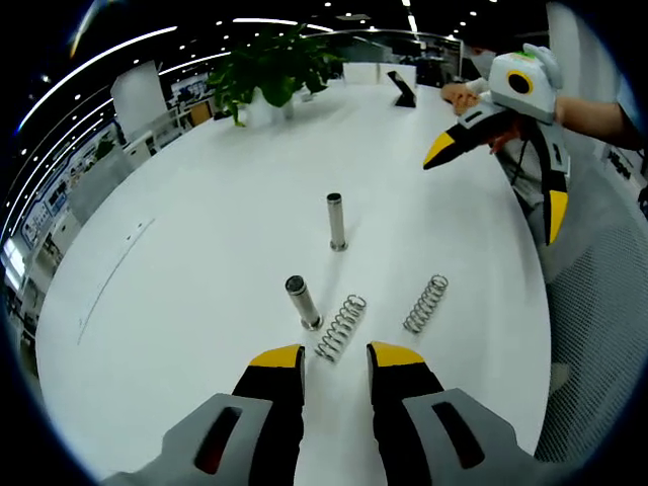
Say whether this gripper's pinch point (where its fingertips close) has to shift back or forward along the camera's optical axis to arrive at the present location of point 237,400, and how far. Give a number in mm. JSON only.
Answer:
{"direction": "back", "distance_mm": 62}

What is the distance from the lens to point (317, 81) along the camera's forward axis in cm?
45.9

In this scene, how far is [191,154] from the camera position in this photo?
1.554ft

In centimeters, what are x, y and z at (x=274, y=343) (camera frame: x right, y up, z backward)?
(-4.5, -7.5, -15.1)

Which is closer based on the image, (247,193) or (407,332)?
(407,332)

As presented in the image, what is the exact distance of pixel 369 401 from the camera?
0.385 ft

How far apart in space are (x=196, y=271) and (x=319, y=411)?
0.185 metres

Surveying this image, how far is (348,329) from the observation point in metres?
0.155

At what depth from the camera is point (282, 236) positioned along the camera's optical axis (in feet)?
0.737

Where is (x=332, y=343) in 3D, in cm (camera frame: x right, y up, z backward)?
(0.0, -7.2, -14.8)

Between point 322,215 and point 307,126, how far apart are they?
0.352 m

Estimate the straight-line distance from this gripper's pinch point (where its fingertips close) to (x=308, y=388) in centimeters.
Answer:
4.7

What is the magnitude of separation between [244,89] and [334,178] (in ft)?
1.292

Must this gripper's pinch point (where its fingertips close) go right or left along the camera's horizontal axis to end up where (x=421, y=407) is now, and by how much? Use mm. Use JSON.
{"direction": "right", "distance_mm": 26}

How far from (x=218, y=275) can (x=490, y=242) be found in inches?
11.63

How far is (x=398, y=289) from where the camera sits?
0.173 meters

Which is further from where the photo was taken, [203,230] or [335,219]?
[203,230]

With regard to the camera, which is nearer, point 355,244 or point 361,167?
point 355,244

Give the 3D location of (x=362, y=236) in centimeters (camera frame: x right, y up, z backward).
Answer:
(3.0, 1.0, -21.6)

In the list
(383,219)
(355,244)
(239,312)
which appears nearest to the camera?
(239,312)

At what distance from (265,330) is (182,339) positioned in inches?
3.47

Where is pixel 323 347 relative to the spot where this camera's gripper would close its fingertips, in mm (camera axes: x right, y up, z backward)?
(-11, -16, -31)

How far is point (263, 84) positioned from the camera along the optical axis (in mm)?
383

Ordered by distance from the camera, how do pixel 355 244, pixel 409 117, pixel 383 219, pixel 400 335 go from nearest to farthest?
1. pixel 400 335
2. pixel 355 244
3. pixel 383 219
4. pixel 409 117

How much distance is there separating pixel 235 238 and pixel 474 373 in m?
0.268

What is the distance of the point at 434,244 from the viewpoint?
20.1 cm

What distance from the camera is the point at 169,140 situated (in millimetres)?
1890
